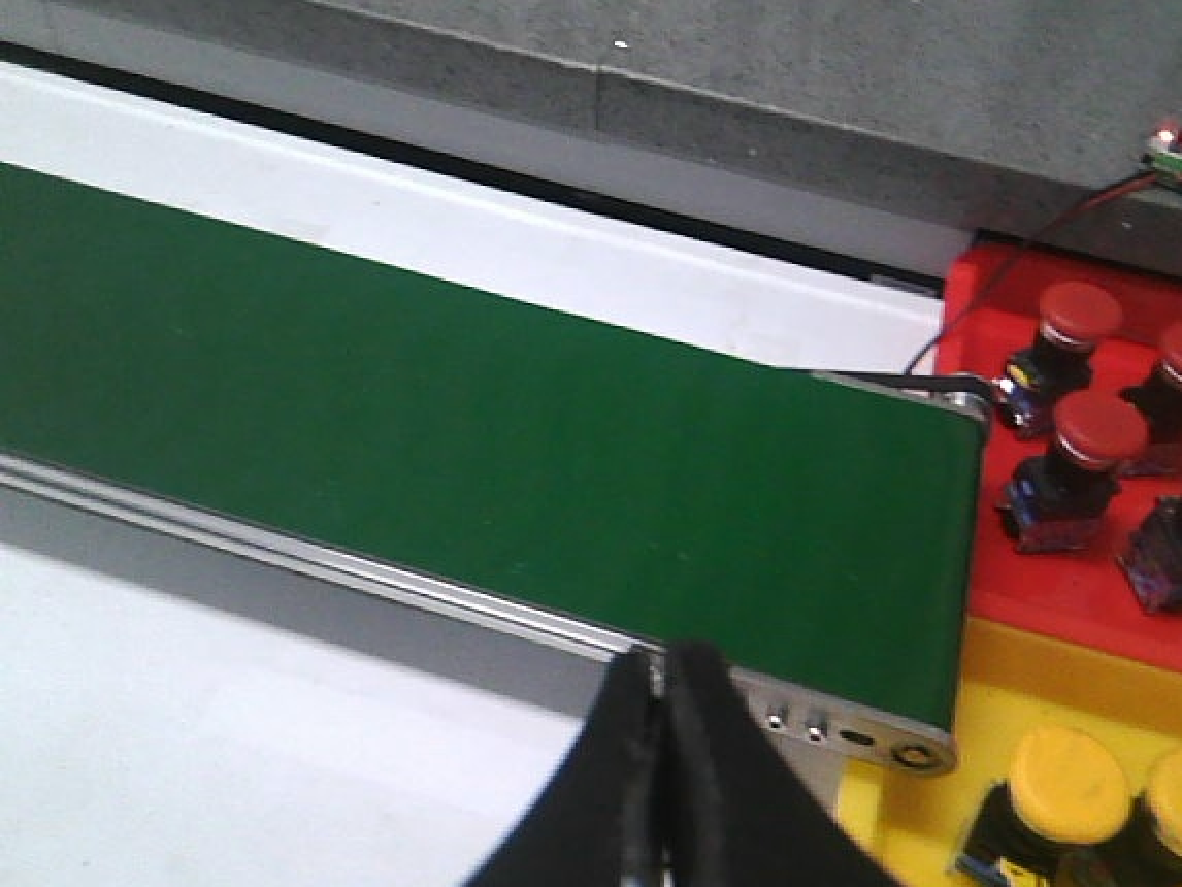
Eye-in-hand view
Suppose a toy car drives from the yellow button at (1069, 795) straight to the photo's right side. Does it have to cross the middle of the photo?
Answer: no
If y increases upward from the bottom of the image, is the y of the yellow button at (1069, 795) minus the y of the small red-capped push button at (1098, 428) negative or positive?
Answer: negative
